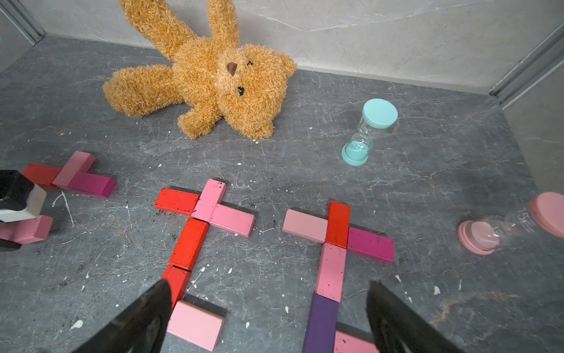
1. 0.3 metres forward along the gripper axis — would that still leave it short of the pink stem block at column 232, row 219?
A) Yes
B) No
B
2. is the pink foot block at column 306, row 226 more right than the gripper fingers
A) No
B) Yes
B
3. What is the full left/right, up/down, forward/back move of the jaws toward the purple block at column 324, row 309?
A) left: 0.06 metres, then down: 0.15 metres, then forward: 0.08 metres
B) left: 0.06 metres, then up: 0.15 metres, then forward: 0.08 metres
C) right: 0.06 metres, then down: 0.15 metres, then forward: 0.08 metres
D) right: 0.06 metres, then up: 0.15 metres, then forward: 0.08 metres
C
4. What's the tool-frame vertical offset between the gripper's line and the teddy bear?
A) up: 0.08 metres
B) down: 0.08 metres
A
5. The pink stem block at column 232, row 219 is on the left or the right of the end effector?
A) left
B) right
A
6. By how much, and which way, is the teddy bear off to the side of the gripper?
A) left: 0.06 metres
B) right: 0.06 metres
A
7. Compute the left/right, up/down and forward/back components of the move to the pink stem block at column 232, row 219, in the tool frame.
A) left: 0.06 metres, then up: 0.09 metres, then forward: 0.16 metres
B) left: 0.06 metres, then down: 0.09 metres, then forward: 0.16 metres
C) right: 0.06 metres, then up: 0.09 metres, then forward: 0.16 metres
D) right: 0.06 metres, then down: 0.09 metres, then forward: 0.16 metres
B
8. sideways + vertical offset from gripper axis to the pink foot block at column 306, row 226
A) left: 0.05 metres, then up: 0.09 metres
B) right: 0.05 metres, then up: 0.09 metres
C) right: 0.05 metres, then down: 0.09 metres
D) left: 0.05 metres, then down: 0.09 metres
C
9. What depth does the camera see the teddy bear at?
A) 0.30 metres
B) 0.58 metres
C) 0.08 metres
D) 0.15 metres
A
